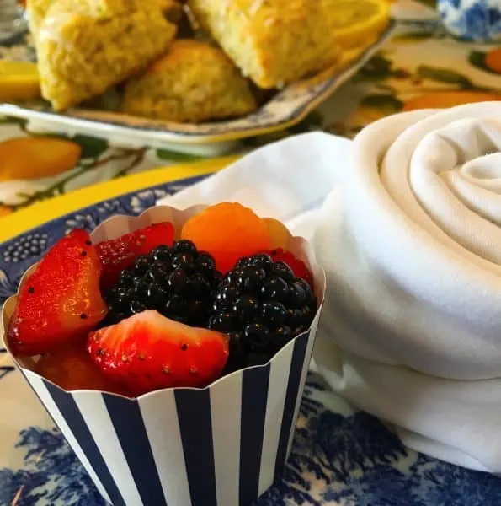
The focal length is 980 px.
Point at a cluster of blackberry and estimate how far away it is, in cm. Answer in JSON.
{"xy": [218, 299], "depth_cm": 21.5}
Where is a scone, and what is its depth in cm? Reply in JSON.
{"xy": [189, 87], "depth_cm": 37.4}
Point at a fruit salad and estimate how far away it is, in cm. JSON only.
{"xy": [163, 304], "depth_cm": 21.6}
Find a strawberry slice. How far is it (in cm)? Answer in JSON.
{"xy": [157, 352], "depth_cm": 20.4}
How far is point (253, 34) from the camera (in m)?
0.369
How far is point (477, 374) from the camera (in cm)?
22.9
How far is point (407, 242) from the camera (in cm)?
21.9
